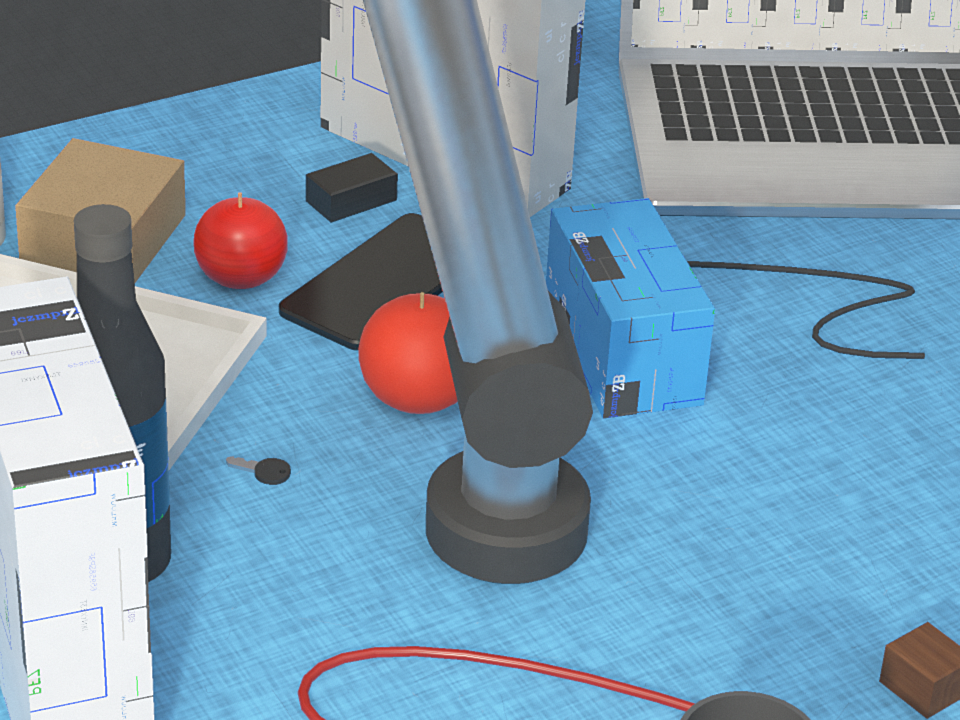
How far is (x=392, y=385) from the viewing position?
156.7cm

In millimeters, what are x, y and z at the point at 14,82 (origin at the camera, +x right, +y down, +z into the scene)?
(-572, -341, 3145)

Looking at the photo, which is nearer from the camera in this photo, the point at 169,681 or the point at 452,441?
the point at 169,681

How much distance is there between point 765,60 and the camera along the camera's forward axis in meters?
1.966

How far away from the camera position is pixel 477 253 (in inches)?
53.43

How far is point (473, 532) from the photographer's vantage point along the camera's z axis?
1459 millimetres

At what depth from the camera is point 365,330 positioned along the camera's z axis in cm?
158.5

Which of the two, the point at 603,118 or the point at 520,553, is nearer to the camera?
the point at 520,553

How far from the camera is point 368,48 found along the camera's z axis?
1810 millimetres

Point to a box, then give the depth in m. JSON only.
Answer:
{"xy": [630, 307], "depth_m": 1.575}

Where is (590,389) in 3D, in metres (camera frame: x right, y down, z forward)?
(0.070, 0.019, 1.626)

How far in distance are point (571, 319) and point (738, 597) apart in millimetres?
254

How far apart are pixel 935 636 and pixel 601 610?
7.43 inches

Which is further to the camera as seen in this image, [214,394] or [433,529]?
[214,394]

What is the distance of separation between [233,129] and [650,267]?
40.3cm

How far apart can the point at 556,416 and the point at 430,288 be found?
1.011ft

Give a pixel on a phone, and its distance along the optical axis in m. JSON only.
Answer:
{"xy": [365, 282], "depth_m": 1.704}

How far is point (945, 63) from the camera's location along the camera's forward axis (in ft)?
6.479

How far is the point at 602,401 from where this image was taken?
63.11 inches
